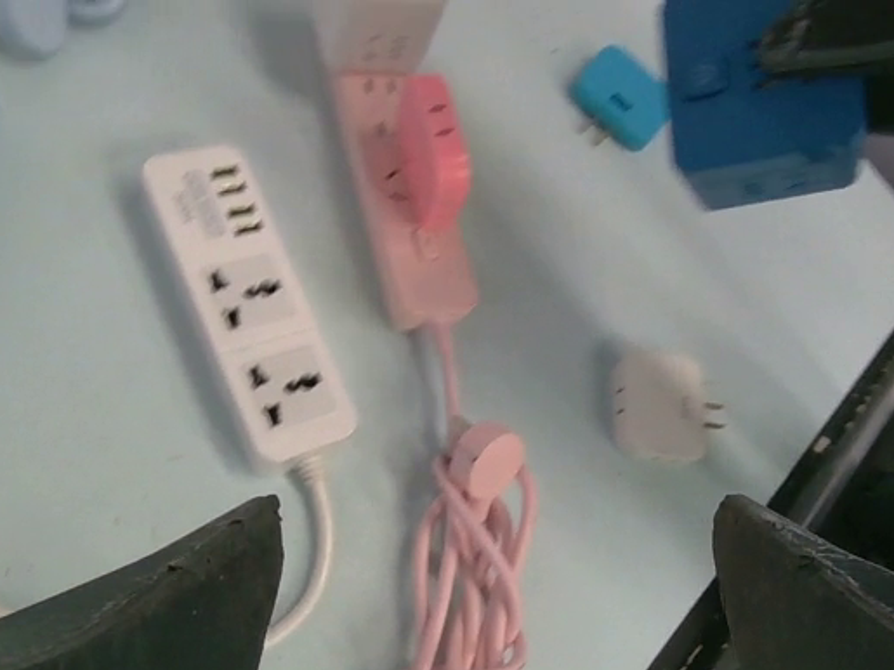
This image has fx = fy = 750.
Q: How far from the tips of my gripper is the small white cube adapter at (x=663, y=408)? [centimetres]
A: 30.7cm
Q: Give the horizontal offset in the image from the fingertips to the plug at (x=618, y=91). [centimetres]
A: 8.0cm to the right
Q: how far in front of the tool tip is the plug at (x=618, y=91), along the approach
[centimetres]
A: 40.9cm
